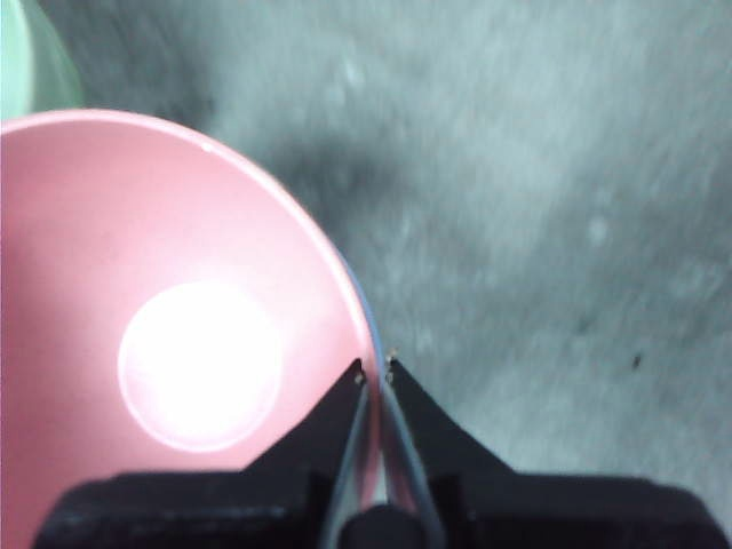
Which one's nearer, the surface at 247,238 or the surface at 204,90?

the surface at 247,238

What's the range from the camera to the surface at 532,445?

0.214m

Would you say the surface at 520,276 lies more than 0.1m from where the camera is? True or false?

true

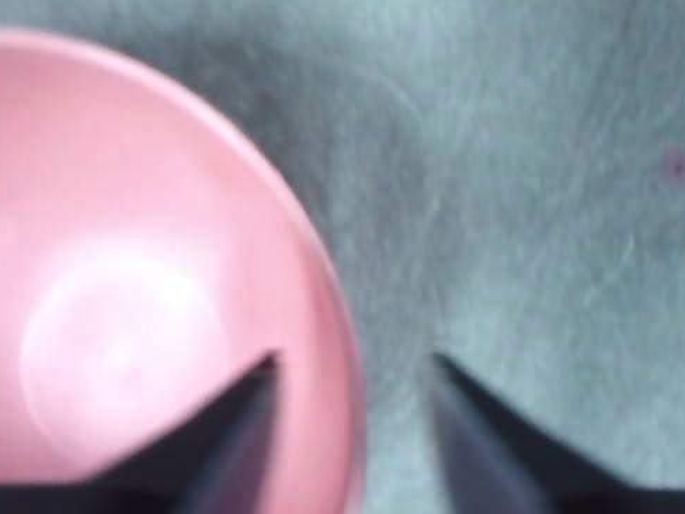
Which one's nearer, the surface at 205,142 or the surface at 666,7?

the surface at 205,142

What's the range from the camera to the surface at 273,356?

0.123m

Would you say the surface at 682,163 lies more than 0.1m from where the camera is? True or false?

true

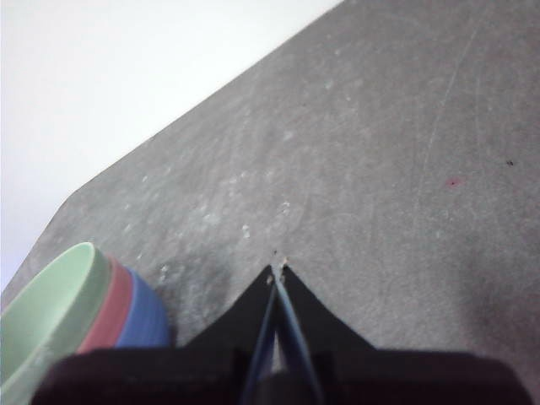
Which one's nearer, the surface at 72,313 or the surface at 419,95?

the surface at 72,313

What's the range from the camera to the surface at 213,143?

0.619m

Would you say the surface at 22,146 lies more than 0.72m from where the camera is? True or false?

true

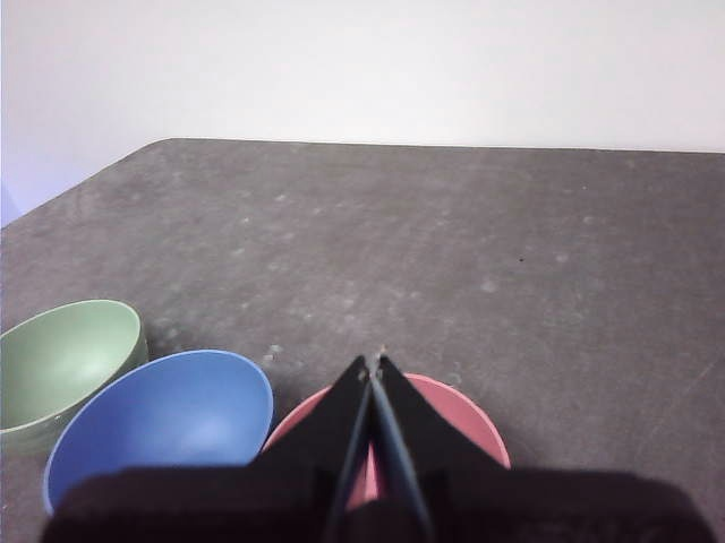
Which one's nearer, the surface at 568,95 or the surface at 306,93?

the surface at 568,95

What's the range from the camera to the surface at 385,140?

0.861m

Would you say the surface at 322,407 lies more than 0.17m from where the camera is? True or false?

false

